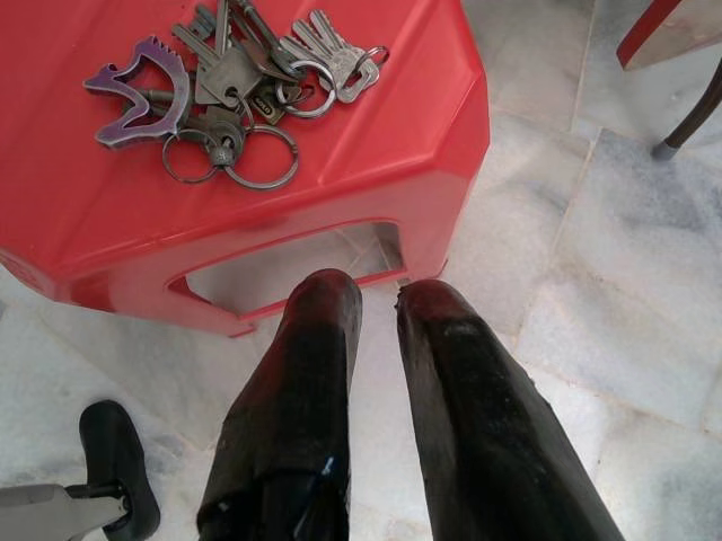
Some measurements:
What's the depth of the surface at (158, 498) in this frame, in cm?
63.0 cm
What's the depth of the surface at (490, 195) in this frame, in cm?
66.1 cm
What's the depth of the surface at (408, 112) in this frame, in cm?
22.0 cm
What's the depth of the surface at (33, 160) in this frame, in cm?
22.3 cm
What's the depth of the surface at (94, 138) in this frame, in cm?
22.2 cm
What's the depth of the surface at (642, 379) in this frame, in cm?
63.1 cm
